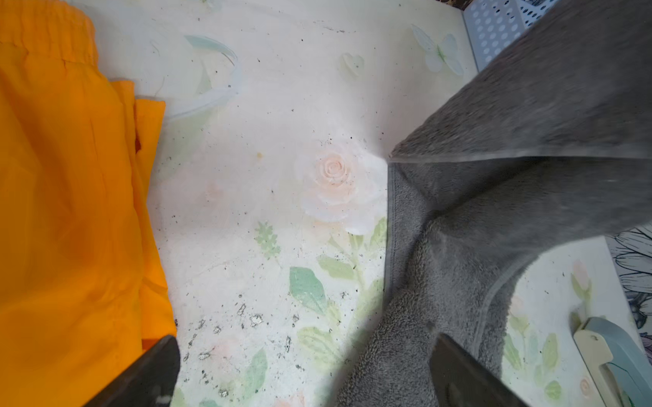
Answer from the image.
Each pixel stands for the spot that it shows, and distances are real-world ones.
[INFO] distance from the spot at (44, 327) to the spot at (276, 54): 12.2 inches
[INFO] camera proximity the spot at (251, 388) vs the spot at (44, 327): the spot at (44, 327)
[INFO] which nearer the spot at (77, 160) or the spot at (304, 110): the spot at (77, 160)
